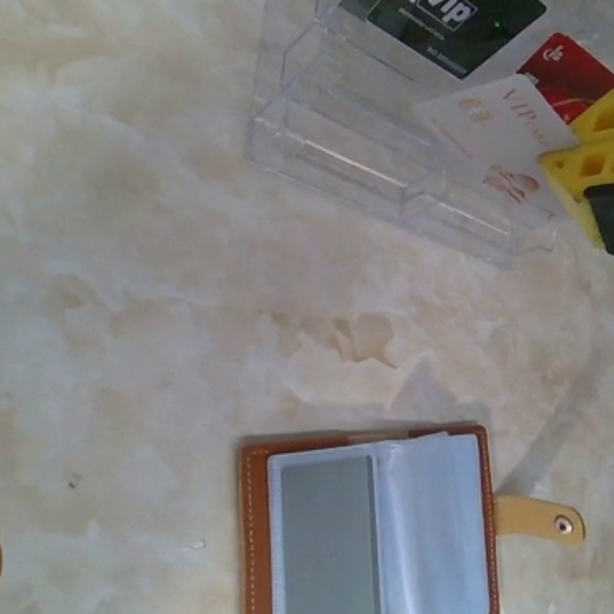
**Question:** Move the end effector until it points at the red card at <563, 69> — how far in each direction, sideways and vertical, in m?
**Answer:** right 0.12 m, then up 0.03 m

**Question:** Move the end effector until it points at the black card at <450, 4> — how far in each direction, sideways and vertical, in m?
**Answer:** right 0.06 m, then up 0.07 m

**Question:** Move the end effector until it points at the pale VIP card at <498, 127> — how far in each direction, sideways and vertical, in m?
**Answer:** right 0.07 m, then up 0.02 m

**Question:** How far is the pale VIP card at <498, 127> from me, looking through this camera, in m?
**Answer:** about 0.24 m

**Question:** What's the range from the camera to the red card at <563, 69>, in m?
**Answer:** about 0.32 m

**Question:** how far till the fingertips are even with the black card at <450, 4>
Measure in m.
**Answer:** about 0.25 m

